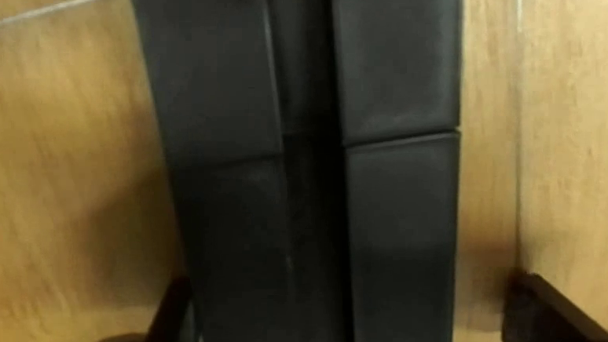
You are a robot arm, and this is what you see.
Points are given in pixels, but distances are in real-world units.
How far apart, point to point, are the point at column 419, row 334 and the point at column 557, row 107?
6.4 cm.
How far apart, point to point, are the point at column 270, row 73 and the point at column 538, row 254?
9.2 cm.
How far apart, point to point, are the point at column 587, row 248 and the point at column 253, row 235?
9.3 cm.
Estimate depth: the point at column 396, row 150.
12.8 cm.
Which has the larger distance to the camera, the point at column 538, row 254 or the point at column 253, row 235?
The point at column 538, row 254.
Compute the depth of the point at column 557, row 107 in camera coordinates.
14.5 cm.
